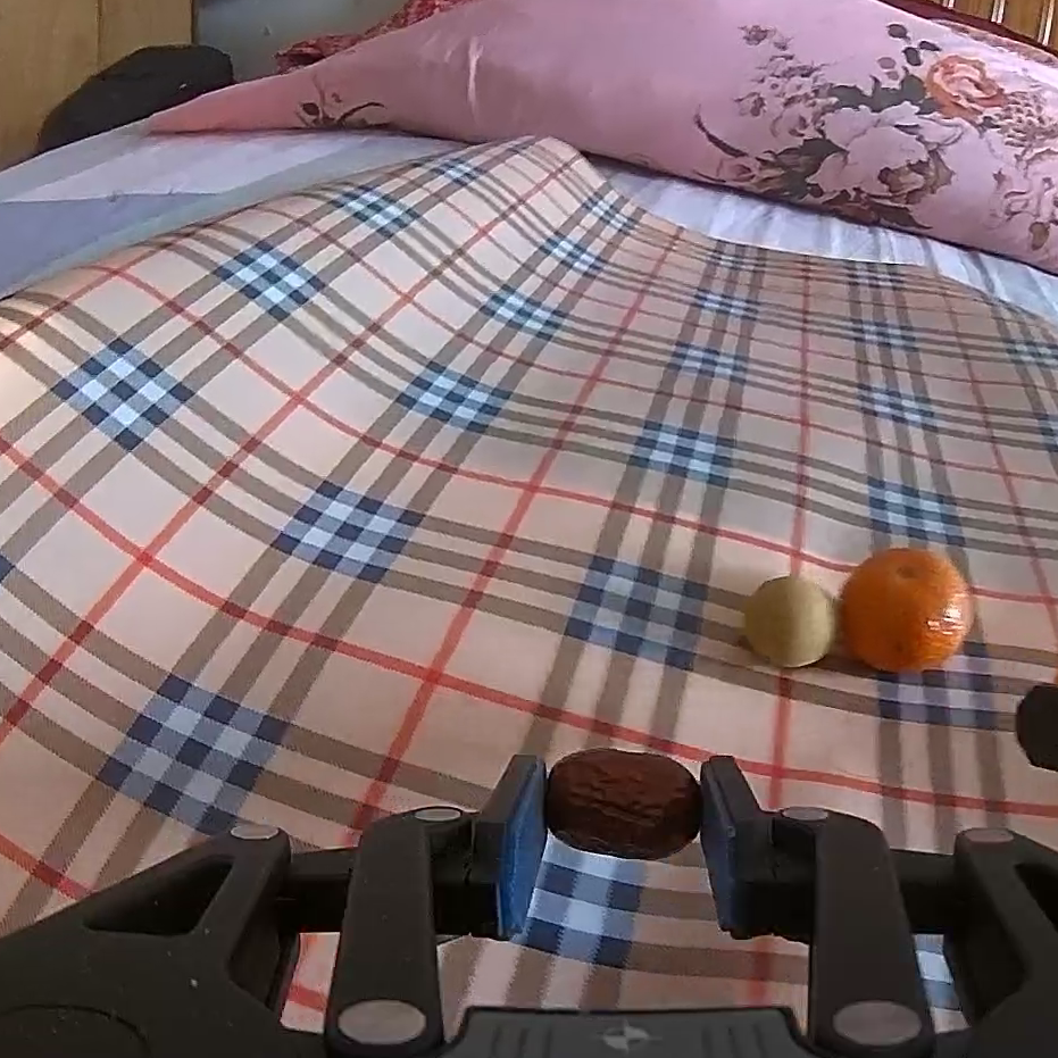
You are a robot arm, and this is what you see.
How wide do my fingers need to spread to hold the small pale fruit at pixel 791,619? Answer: 2.8 cm
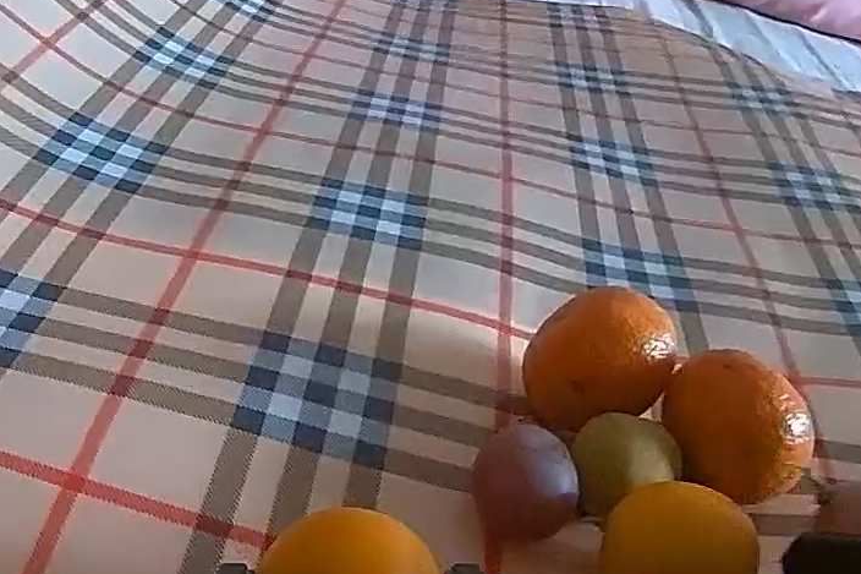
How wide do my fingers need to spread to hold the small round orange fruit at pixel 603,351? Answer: 4.3 cm
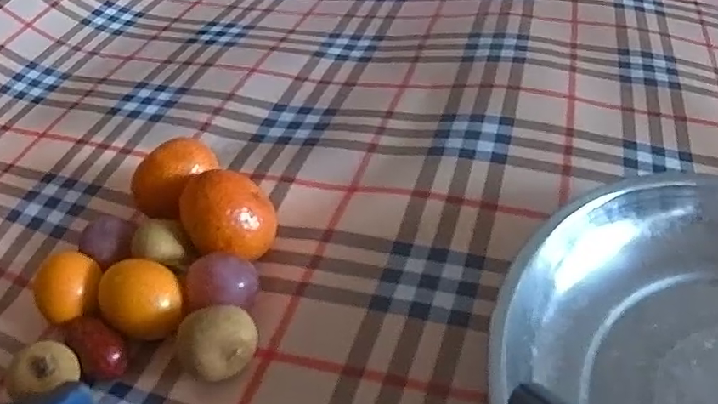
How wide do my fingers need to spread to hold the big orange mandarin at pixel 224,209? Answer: 4.2 cm
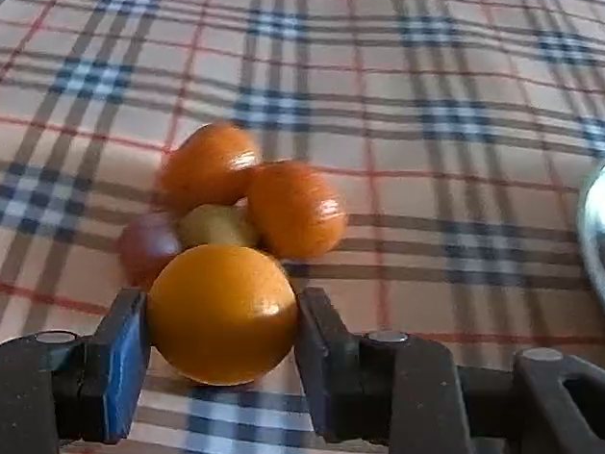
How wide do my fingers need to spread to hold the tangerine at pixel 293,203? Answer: 3.4 cm
